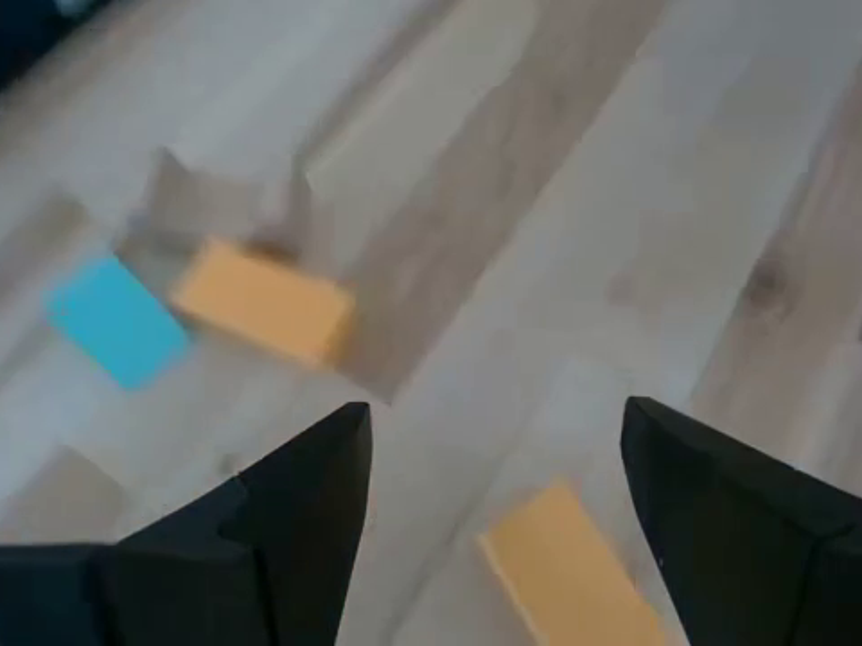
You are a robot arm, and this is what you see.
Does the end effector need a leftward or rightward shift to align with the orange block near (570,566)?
right
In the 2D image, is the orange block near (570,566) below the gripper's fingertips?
yes
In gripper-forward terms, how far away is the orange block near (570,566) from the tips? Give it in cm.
roughly 3.0 cm
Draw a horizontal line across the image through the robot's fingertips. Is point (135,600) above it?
no
